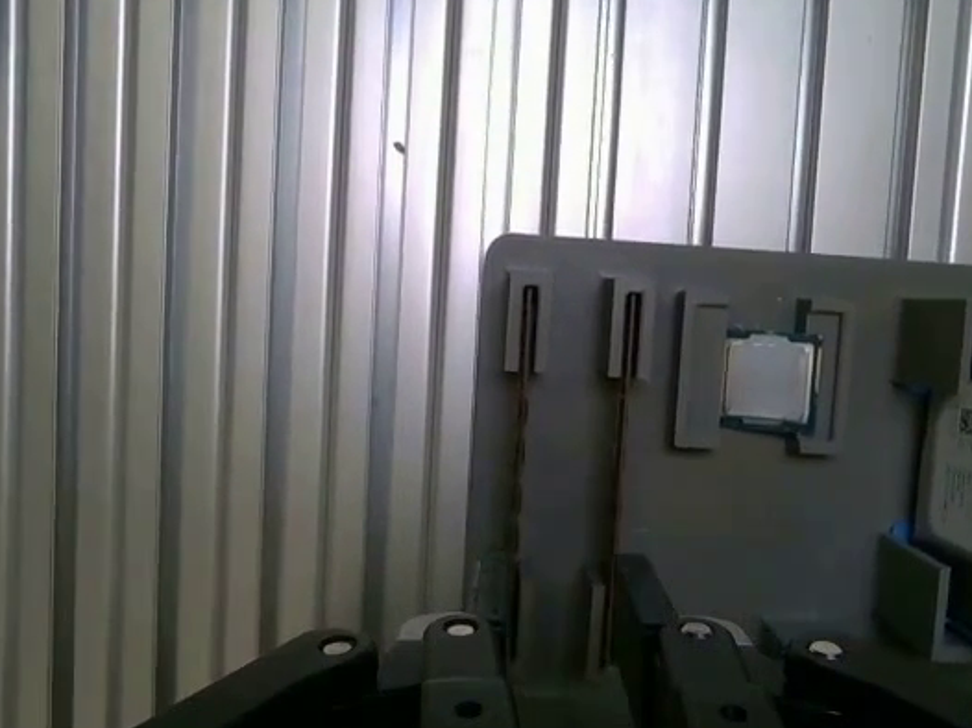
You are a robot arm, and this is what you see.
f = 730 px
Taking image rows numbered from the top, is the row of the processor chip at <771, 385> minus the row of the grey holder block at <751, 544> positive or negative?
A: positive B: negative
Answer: B: negative
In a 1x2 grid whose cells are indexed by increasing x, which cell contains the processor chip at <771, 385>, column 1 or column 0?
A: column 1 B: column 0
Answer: A: column 1
